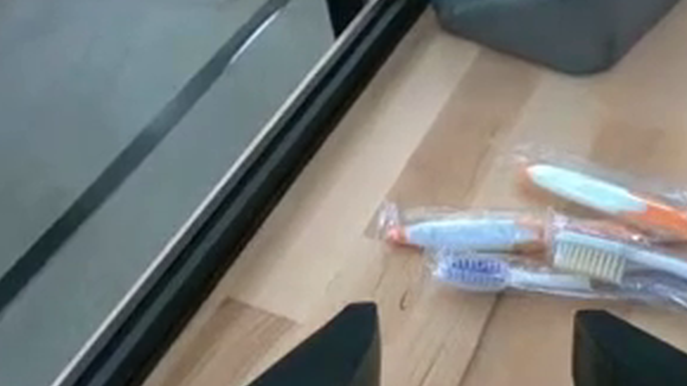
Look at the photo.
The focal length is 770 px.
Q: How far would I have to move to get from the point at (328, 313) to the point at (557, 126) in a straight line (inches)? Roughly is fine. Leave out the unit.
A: 6
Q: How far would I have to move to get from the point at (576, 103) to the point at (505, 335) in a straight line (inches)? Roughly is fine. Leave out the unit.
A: 6
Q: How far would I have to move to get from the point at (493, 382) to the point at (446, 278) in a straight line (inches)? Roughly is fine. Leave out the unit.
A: 2
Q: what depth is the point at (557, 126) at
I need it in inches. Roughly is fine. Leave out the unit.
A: 16
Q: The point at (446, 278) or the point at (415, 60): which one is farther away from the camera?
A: point at (415, 60)
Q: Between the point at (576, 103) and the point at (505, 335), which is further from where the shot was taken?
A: point at (576, 103)
